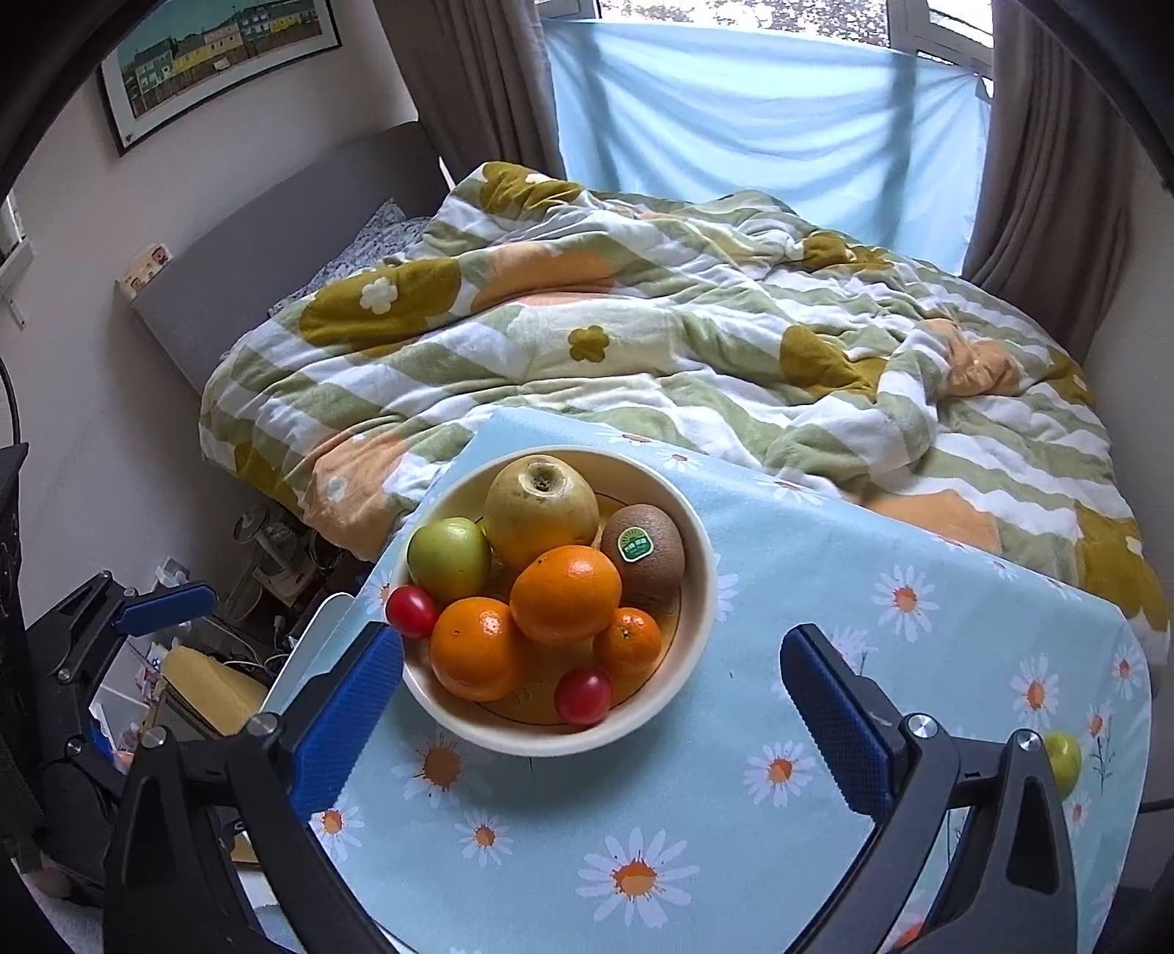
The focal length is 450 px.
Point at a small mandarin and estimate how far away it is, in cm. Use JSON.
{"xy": [629, 641], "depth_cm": 22.7}
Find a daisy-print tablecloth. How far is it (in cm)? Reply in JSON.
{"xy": [734, 845], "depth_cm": 18.5}
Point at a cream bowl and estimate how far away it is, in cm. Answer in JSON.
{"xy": [701, 588], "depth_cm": 24.3}
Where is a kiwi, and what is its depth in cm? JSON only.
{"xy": [644, 552], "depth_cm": 24.8}
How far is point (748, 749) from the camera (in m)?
0.22
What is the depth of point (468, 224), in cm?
86.0
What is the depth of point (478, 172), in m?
0.85
